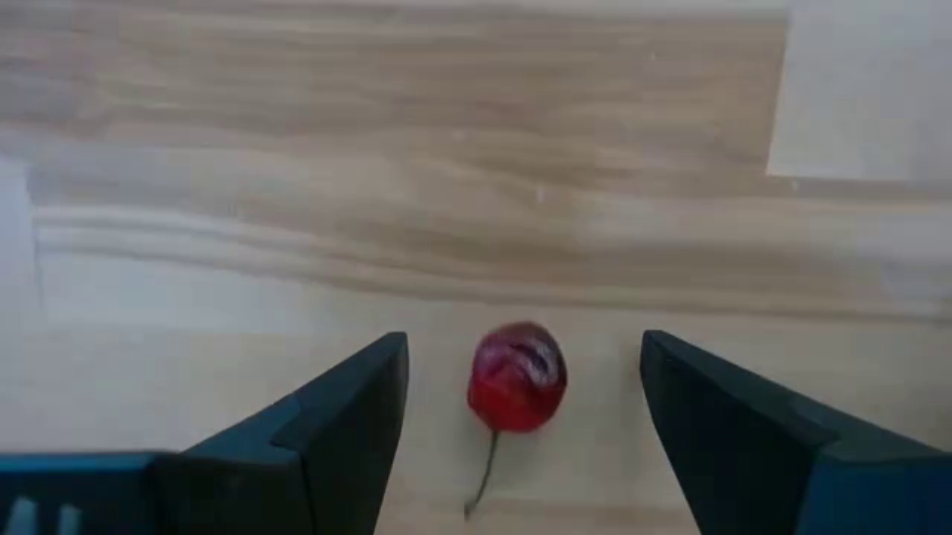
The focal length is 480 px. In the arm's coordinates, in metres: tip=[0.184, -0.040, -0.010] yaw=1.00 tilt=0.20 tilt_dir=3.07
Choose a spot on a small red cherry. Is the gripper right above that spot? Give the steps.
Small red cherry: at (516, 378)
Where the gripper would land: (529, 353)
Offset right in the picture ≈ -0.002 m
Offset up in the picture ≈ -0.002 m
Picture right, in the arm's axes = (cos(yaw), sin(yaw)) = (cos(1.00), sin(1.00)) = (0.540, 0.841)
Picture up, in the arm's axes = (-sin(yaw), cos(yaw)) = (-0.841, 0.540)
Move = offset right × picture right + offset up × picture up = -0.002 × (0.540, 0.841) + (-0.002) × (-0.841, 0.540) = (0.001, -0.003) m
New position = tip + move = (0.184, -0.040) + (0.001, -0.003) = (0.185, -0.043) m
Distance to move = √(0.001² + (-0.003)²) = 0.003 m
Lined up (within 0.02 m)? 0.003 < 0.02, so yes
